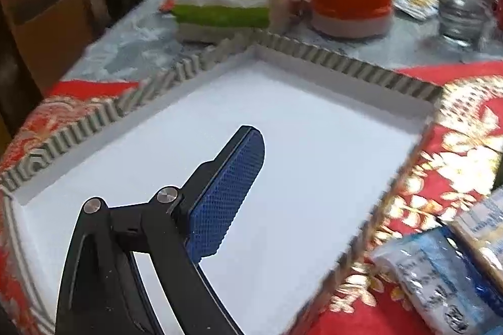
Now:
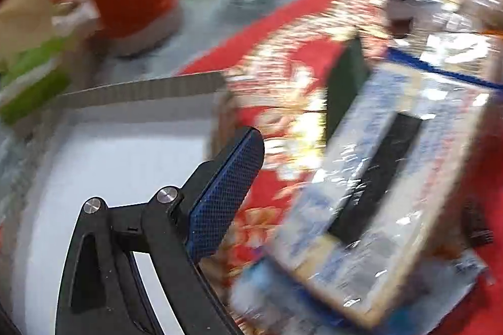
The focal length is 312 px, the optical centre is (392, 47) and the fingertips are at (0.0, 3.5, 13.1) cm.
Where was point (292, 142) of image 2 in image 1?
[468, 164]
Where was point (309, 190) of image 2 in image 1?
out of view
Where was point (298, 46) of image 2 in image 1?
[491, 97]
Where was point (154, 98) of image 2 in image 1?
[360, 78]
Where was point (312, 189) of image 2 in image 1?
out of view
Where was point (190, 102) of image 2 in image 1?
[399, 98]
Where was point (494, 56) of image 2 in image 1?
out of view
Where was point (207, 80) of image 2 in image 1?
[426, 89]
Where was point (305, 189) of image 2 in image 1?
out of view
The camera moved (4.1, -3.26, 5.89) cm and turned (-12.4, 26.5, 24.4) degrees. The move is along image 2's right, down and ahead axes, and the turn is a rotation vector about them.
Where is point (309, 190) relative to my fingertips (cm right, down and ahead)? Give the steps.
Match in image 1: out of view, so can't triangulate
Depth by eye ~ 11.3 cm
Right of the camera ~ -3.4 cm
Down from the camera ~ 5.8 cm
From the fingertips = (right, down, depth) - fingertips = (-3.4, 5.8, 11.3) - (0.0, 3.5, 13.1) = (-3.4, 2.3, -1.8) cm
Would the fingertips close on that exact spot? maybe
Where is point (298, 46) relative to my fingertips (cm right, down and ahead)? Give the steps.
Match in image 1: (491, 97)
Lens distortion: too large to triangulate
Depth by eye ~ 28.2 cm
Right of the camera ~ -8.8 cm
Down from the camera ~ 0.0 cm
From the fingertips = (right, down, depth) - fingertips = (-8.8, 0.0, 28.2) - (0.0, 3.5, 13.1) = (-8.8, -3.5, 15.1) cm
Would the fingertips close on that exact spot? no
